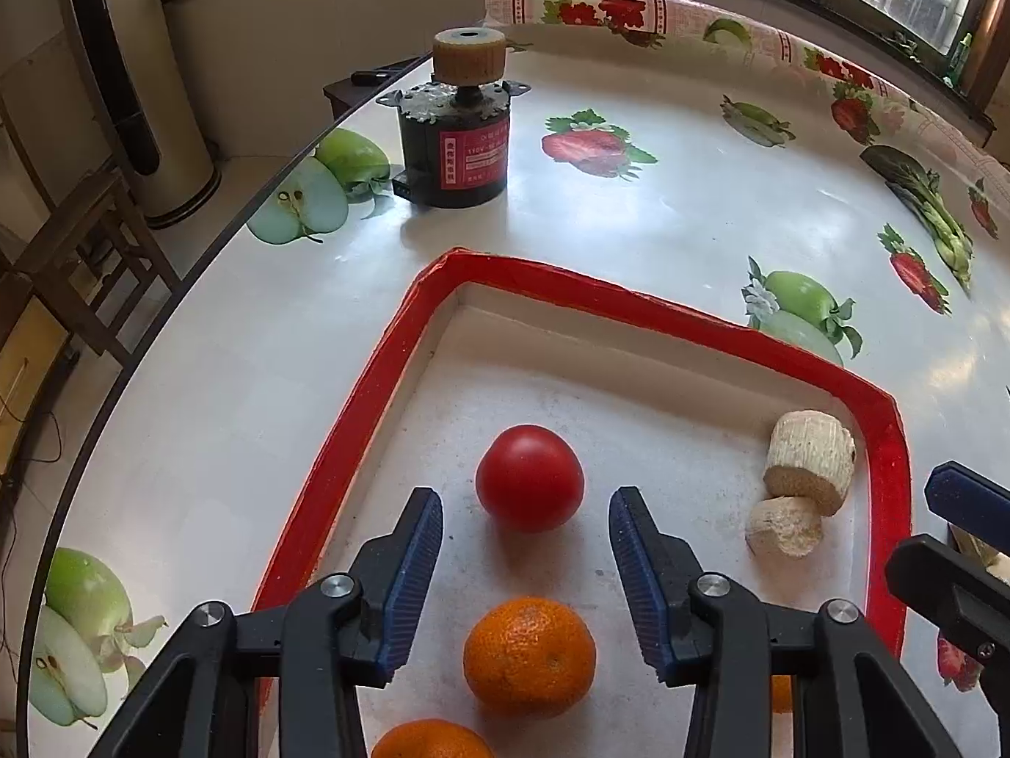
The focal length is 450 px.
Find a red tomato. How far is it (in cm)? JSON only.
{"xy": [528, 482], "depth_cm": 12.4}
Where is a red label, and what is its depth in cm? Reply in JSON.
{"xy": [471, 156], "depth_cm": 20.0}
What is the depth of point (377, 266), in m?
0.199
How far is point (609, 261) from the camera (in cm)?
21.1
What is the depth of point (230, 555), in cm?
12.8
